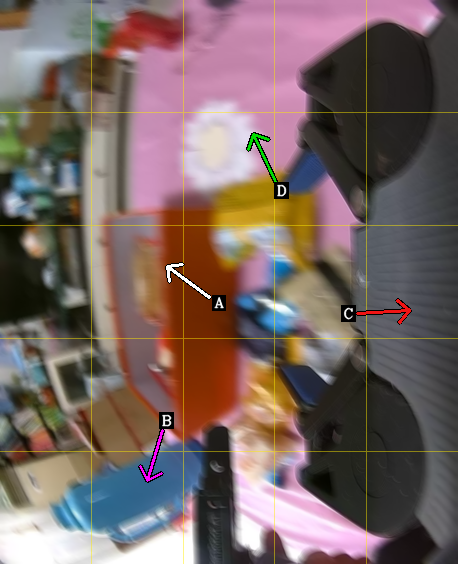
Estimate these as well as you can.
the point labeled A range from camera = 23.6 cm
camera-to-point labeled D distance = 25.4 cm
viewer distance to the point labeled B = 38.1 cm
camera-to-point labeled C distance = 4.1 cm
